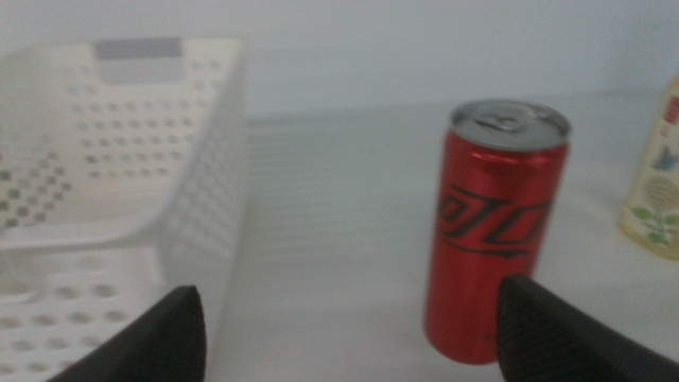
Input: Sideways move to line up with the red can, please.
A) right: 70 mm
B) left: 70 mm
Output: A
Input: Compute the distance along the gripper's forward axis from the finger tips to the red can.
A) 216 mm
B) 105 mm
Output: B
